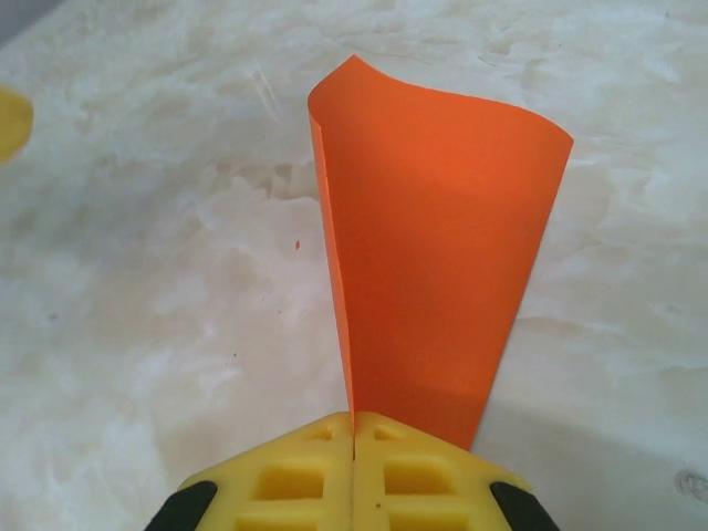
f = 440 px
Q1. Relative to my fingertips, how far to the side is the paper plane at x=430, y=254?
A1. 2.5 centimetres right

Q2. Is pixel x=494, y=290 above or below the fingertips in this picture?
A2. above

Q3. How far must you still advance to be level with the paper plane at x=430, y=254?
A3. 6.6 centimetres

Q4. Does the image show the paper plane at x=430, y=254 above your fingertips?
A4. yes

